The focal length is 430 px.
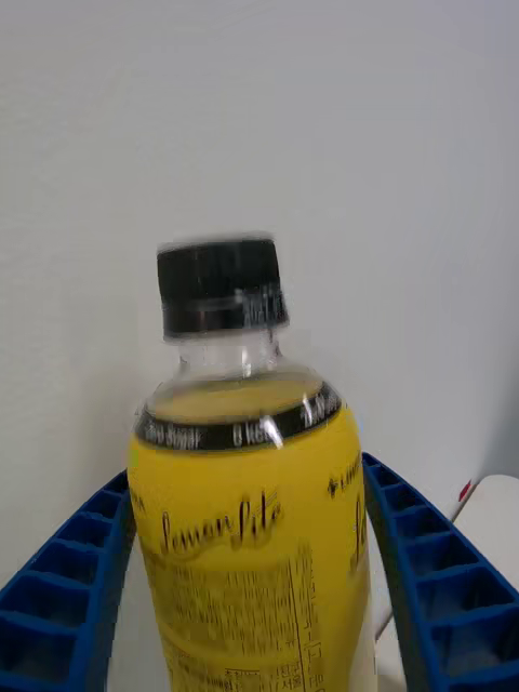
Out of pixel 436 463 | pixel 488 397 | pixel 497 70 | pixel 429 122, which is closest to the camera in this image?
pixel 429 122

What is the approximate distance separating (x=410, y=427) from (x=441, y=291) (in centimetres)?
12.6

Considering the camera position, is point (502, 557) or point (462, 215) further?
point (502, 557)

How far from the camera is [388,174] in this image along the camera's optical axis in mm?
274

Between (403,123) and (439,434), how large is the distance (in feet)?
1.013

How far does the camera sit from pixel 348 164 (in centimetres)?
24.3

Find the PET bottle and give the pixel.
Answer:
(243, 519)

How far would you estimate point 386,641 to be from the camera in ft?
1.493

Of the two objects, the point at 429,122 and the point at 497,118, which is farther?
the point at 497,118

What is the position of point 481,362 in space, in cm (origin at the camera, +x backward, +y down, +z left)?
(-48.6, 1.7, -25.7)

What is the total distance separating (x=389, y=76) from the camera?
9.92 inches

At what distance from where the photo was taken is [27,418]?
0.149m

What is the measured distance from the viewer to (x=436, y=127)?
30.3 cm

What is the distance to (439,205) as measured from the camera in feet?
1.091

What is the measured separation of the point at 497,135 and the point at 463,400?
268 millimetres

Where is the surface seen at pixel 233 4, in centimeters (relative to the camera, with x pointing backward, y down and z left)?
(-17.0, -13.9, 1.0)

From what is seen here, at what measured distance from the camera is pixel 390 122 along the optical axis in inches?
10.37

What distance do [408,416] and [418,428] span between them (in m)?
0.035
